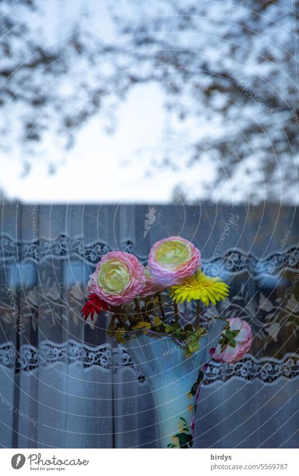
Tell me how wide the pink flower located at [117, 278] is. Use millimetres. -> around 84 mm
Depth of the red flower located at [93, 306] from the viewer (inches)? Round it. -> around 48 in
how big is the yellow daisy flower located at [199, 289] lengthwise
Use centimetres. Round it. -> around 9 cm
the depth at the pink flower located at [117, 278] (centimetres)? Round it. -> around 118 cm
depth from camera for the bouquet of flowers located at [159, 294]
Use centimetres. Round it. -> around 124 cm
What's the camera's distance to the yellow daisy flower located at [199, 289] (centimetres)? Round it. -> around 121 cm
